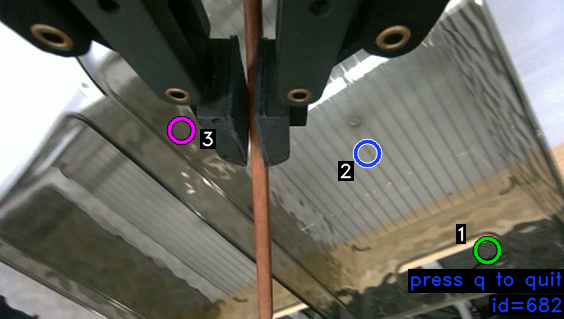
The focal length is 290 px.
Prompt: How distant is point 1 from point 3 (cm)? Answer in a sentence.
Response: A straight line from point 3 to point 1 would be 23.8cm long.

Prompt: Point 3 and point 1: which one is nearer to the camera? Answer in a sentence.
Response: The nearer to the camera, of point 3 and point 1, is point 3.

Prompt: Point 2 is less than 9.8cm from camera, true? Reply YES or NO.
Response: NO

